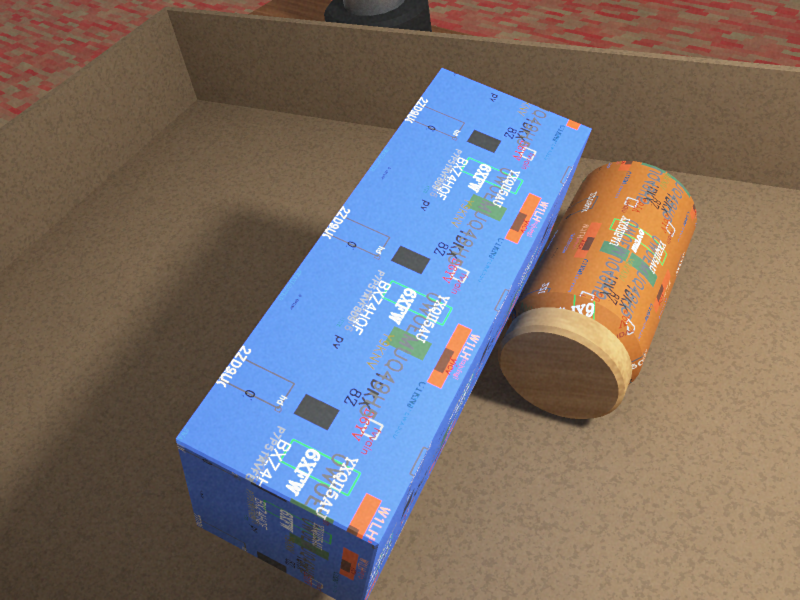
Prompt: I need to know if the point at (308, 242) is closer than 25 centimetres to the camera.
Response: no

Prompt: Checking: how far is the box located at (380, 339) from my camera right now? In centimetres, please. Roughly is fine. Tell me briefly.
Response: Looks like 28 centimetres.

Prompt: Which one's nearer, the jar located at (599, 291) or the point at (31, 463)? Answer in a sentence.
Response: The jar located at (599, 291) is closest.

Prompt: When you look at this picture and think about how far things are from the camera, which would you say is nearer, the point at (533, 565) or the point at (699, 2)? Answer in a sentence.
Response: It looks like the point at (533, 565) is nearer.

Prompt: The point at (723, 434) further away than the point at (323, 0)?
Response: no

